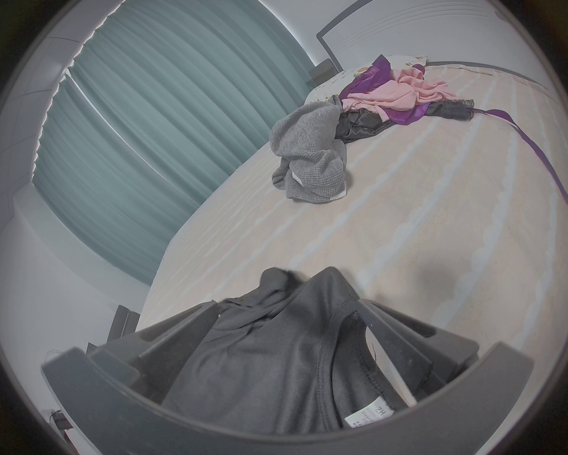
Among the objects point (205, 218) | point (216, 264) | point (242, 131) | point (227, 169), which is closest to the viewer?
point (216, 264)

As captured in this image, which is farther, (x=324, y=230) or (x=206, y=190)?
(x=206, y=190)

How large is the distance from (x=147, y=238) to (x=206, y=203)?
3.943 feet

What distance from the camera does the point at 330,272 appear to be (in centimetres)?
13.5

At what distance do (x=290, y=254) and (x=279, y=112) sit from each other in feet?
4.643

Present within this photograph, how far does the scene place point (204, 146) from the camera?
114.2 cm

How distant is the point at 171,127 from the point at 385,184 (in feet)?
5.099

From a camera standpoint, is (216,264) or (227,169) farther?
(227,169)

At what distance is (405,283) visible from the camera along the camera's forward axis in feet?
0.350

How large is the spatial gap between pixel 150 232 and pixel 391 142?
6.838 ft

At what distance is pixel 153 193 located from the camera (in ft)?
3.941

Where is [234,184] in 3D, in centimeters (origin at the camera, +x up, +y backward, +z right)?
(21.6, -73.4, -24.6)

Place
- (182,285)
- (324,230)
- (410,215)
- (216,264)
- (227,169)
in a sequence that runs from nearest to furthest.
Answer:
(410,215)
(324,230)
(216,264)
(182,285)
(227,169)

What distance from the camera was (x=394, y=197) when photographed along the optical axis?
0.527ft

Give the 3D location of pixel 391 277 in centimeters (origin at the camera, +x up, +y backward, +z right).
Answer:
(-4.5, -11.7, 9.8)

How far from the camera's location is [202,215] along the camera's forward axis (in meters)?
0.802

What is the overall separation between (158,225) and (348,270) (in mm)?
1899

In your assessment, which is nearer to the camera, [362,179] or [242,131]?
[362,179]

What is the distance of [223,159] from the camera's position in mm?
1252

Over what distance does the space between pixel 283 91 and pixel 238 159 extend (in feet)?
2.415

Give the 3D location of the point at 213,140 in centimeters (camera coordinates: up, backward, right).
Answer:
(74.9, -114.4, -60.4)

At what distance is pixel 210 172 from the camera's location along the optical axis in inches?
50.43

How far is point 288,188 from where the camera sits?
0.275m
